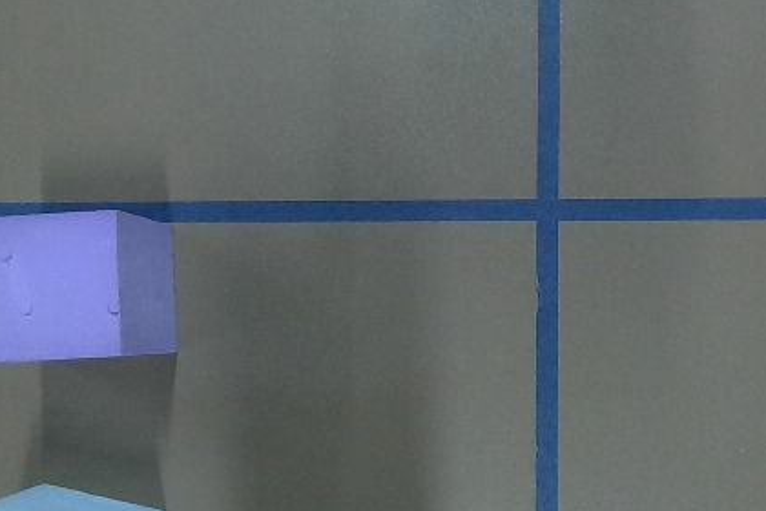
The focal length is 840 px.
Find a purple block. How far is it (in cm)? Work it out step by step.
Pixel: (73, 283)
Endpoints: (72, 211), (77, 355)
Apparent size = sqrt((77 - 72)^2 + (355 - 211)^2) = 144 px
Physical size ≈ 5.9 cm
Depth = focal length * physical size / apparent size = 840 * 5.9 / 144 = 34.4 cm
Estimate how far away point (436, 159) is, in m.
0.397
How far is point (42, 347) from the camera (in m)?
0.344
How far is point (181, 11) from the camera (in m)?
0.410
